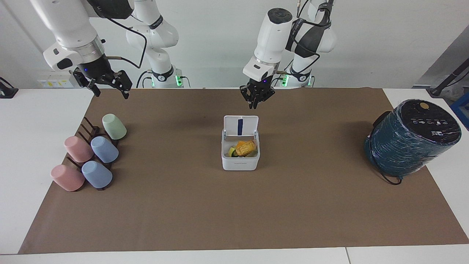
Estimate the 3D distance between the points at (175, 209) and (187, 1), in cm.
130.1
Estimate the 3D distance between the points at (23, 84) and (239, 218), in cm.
225.3
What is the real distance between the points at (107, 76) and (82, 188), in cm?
51.6
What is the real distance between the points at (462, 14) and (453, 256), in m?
1.77
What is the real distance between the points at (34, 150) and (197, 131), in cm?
71.1
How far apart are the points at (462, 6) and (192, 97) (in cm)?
197.5
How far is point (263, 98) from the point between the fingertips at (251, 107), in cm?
6.6
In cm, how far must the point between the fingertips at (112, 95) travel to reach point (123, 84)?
9.6
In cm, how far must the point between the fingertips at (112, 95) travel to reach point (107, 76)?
9.9
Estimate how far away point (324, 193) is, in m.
0.90
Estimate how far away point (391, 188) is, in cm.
92.6
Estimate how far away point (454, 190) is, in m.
0.93
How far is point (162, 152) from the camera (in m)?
1.00
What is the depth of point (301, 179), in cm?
93.7
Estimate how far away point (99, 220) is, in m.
0.82
